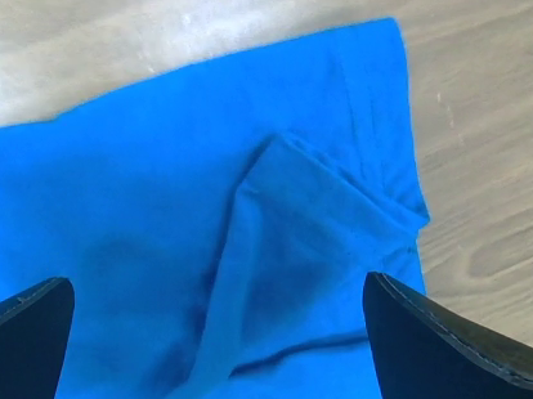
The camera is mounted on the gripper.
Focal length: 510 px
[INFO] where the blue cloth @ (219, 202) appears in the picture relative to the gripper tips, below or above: above
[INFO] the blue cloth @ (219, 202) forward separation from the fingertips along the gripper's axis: 3.3 cm
